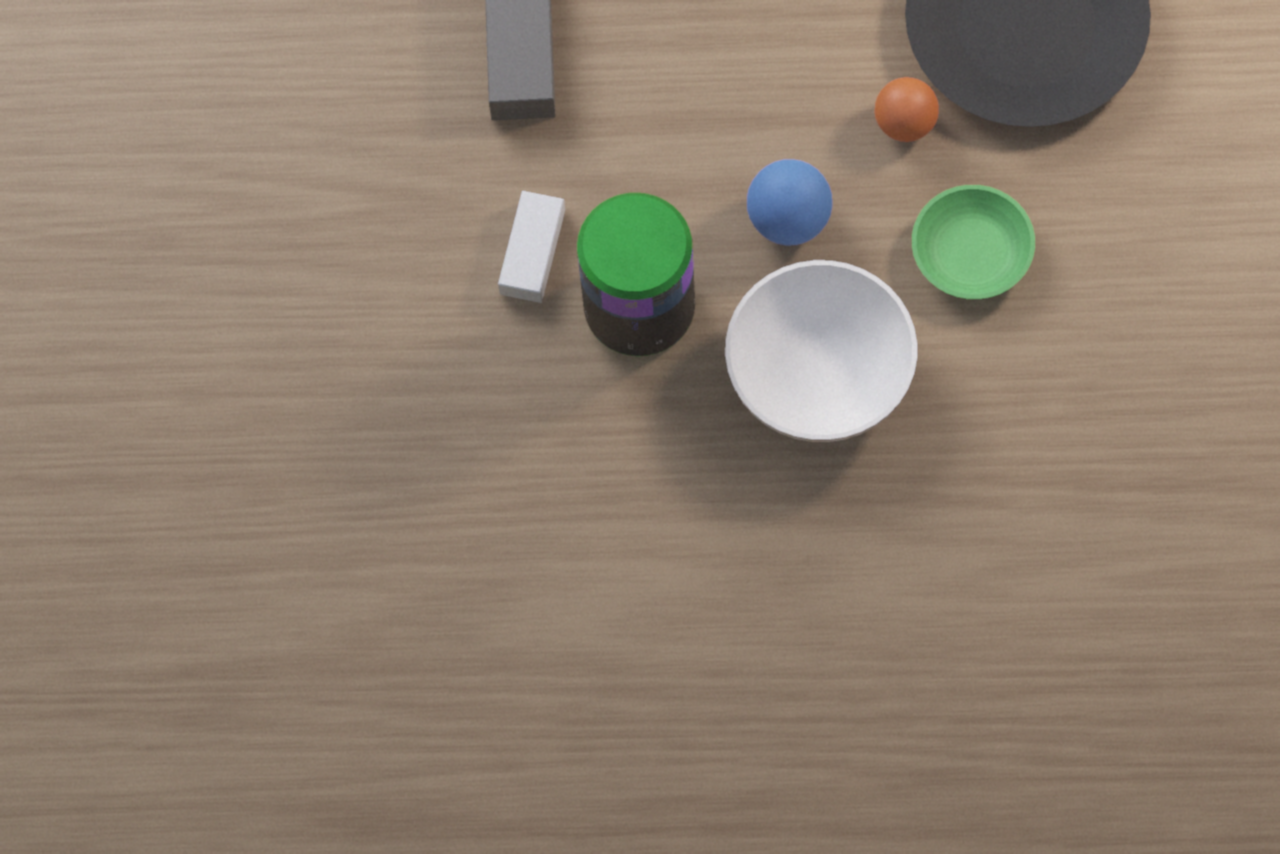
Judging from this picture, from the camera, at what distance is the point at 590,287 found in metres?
2.727

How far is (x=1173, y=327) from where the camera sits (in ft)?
9.205

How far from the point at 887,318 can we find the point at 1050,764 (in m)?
0.314

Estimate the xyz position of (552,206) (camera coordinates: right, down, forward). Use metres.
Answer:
(-0.058, -0.146, 2.827)

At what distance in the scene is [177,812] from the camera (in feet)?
8.901

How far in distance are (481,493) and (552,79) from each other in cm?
28.7

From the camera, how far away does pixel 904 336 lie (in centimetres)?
277.9

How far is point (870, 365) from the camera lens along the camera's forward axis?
2798 millimetres

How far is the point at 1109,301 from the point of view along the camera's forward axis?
9.229ft

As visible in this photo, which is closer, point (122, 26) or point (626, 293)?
point (626, 293)

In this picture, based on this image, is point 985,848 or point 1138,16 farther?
point 1138,16

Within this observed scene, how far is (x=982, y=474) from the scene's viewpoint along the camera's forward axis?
277.5cm

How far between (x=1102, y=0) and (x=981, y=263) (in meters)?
0.208

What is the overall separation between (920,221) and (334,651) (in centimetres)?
48.0

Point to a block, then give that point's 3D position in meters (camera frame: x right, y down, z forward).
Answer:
(531, 247), at (-0.072, -0.119, 2.818)

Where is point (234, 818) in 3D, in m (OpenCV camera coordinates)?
(-0.258, 0.249, 2.711)

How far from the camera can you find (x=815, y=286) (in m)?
2.801
